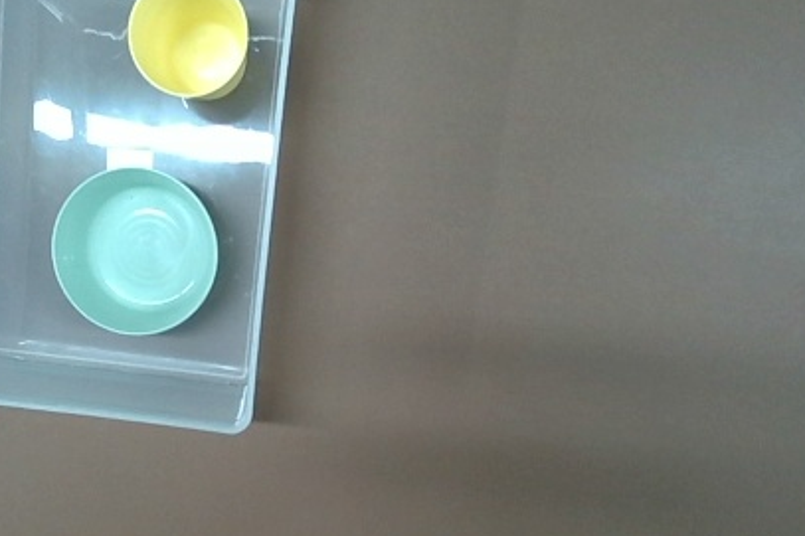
Prompt: I need the width of the mint-green bowl. Measure in mm. Leave out the unit.
Response: 123

Prompt: What's the depth of the yellow cup in this frame, in mm? Leave out the unit.
Response: 560

